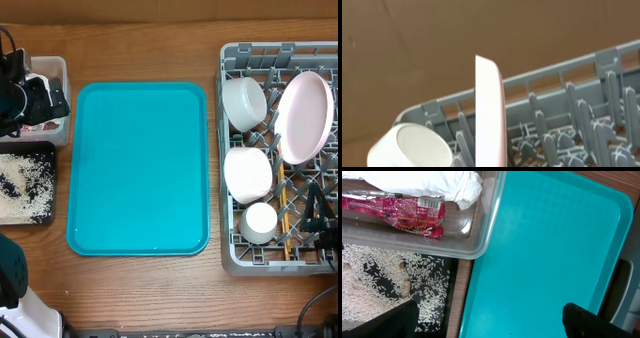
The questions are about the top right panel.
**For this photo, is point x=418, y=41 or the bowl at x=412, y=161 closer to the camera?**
the bowl at x=412, y=161

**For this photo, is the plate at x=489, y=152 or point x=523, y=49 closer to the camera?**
the plate at x=489, y=152

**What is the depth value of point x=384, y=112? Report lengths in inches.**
25.2 in

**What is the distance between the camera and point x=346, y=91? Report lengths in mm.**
616 mm

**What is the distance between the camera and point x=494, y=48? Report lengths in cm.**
59.3 cm

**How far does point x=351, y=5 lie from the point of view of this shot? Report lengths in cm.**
54.0 cm

